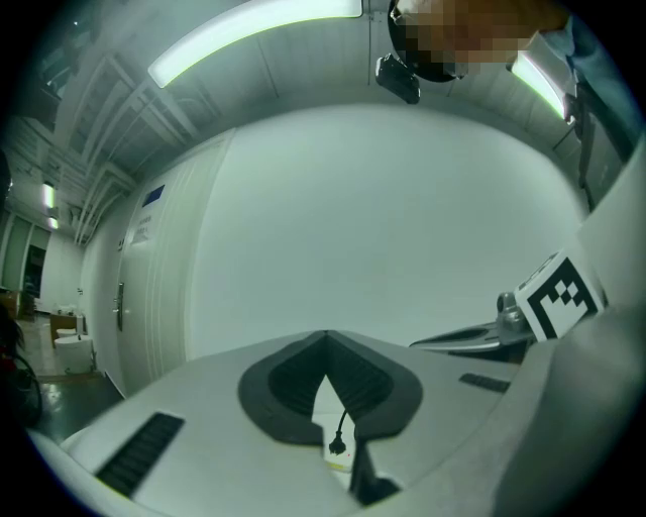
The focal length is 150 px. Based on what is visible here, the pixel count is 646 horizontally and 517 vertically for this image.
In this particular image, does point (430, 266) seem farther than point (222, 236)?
No

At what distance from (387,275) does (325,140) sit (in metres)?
0.586

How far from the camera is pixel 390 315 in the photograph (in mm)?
372

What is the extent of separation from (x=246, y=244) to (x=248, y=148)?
51.0cm

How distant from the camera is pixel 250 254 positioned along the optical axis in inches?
17.96

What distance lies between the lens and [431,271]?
386mm

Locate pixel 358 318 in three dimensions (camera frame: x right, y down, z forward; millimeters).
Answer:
(91, 163, 379)

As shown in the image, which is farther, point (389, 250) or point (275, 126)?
point (275, 126)

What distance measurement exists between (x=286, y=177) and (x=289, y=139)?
241 mm

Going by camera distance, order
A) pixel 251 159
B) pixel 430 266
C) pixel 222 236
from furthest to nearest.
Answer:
pixel 251 159
pixel 222 236
pixel 430 266

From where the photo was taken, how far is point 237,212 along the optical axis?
50.4 cm

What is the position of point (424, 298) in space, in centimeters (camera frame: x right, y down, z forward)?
(27.7, 11.6, 37.0)

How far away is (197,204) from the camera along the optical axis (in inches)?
21.49

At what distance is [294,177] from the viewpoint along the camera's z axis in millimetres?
515

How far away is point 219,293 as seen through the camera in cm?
43.6

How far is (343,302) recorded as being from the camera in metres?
0.394

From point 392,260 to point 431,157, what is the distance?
49.6 cm

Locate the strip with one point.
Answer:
(340, 457)
